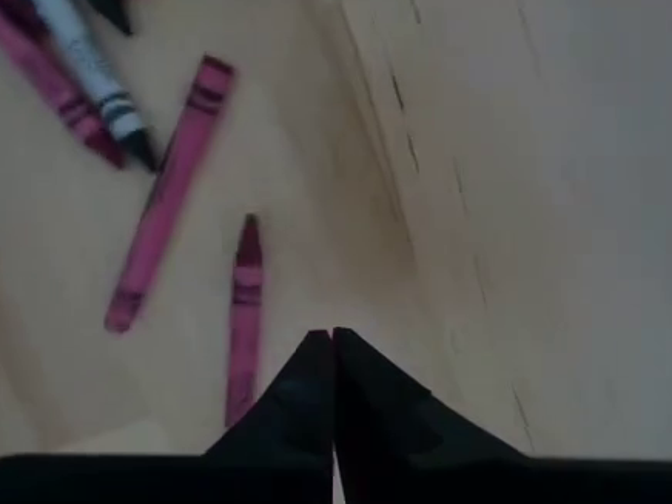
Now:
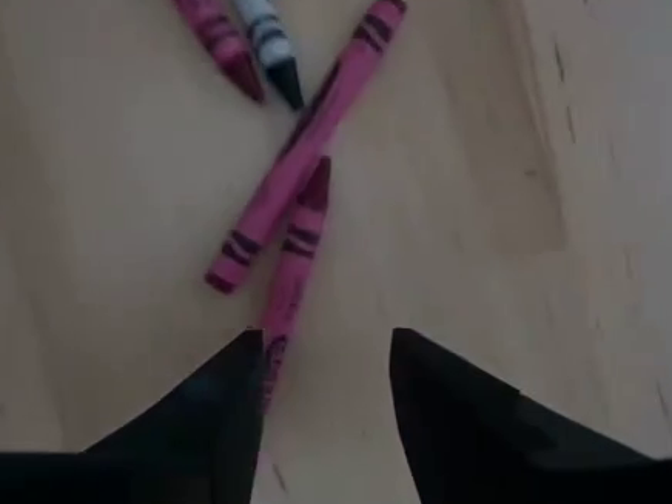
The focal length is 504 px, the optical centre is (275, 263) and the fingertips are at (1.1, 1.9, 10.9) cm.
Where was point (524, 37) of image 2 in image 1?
[359, 73]
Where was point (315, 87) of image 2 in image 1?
[162, 152]
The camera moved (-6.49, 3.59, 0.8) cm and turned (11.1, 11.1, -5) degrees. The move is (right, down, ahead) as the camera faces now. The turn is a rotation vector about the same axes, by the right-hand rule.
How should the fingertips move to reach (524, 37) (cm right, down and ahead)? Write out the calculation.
Same point in image 1: (359, 73)
Lens distortion: small
With the camera's turn undone = (359, 73) rotated by (-11.1, -11.1, 5) degrees = (270, 184)
Parallax in x = 270 - 524 = -254 px
Pixels from centre = 270 - 275 = -5 px
Depth = (focal length * move right - pixels from centre * move ahead) / parallax = (504 * (-6.49) - (-5) * 0.8) / (-254) = (-3270.96 - (-4)) / (-254) = -3266.96 / (-254) = 12.9 cm
Right of the camera = (x - centre x) * depth / focal length = (524 - 275) * 12.9 / 504 = 6.4 cm
Down from the camera = (y - centre y) * depth / focal length = (37 - 263) * 12.9 / 504 = -5.8 cm
Offset = (right, down, depth) - fingertips = (6.4, -5.8, 12.9) - (1.1, 1.9, 10.9) = (5.3, -7.7, 2.0) cm
If I closed now, would that point be between the fingertips? no
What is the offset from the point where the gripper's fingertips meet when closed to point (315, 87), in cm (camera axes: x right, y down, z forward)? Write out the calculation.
Same point in image 1: (162, 152)
Lens distortion: small
With the camera's turn undone = (162, 152) rotated by (-11.1, -11.1, 5) degrees = (64, 234)
Parallax in x = 64 - 315 = -251 px
Pixels from centre = 64 - 275 = -211 px
Depth = (focal length * move right - pixels from centre * move ahead) / parallax = (504 * (-6.49) - (-211) * 0.8) / (-251) = (-3270.96 - (-168.8)) / (-251) = -3102.16 / (-251) = 12.4 cm
Right of the camera = (x - centre x) * depth / focal length = (315 - 275) * 12.4 / 504 = 1.0 cm
Down from the camera = (y - centre y) * depth / focal length = (87 - 263) * 12.4 / 504 = -4.3 cm
Offset = (right, down, depth) - fingertips = (1.0, -4.3, 12.4) - (1.1, 1.9, 10.9) = (-0.1, -6.2, 1.5) cm
If I closed now, would that point be between the fingertips? no
